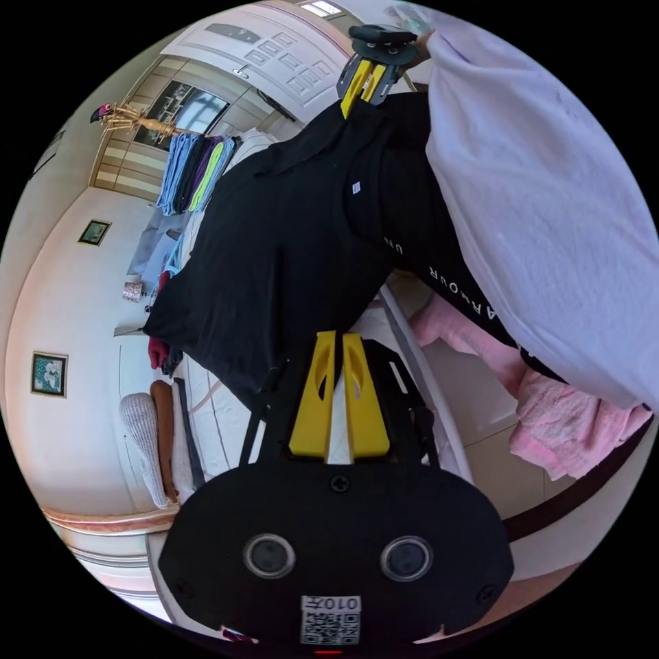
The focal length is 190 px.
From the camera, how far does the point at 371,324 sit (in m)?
0.261

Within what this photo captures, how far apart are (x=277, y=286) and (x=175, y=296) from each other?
624 mm

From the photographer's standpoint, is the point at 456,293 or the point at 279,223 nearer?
the point at 456,293

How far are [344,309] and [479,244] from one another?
0.163 m

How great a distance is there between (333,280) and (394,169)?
17.6 cm

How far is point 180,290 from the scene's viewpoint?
0.605 m

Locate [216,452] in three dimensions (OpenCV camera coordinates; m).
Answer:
(-0.298, 0.301, 0.391)

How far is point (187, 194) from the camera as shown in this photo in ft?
2.135

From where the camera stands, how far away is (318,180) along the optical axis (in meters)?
0.269

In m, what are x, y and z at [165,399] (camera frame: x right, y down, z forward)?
(-0.580, 0.219, 0.497)

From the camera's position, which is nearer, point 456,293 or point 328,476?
point 328,476

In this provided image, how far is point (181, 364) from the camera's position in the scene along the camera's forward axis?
2.053ft

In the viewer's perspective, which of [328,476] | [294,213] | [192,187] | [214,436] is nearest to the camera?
[328,476]

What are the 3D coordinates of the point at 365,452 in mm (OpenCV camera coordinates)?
(12, 41, 61)

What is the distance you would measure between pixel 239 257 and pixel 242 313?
133mm

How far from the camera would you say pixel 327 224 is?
0.836 ft

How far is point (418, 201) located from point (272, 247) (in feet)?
0.758

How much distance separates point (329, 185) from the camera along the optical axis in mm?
256

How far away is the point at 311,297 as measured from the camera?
0.249 meters

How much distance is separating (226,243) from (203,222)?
45.7 centimetres

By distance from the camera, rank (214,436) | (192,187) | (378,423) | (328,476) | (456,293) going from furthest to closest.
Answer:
(192,187)
(214,436)
(456,293)
(378,423)
(328,476)

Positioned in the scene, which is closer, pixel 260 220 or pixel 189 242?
pixel 260 220

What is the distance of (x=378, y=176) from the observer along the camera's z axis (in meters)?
0.208
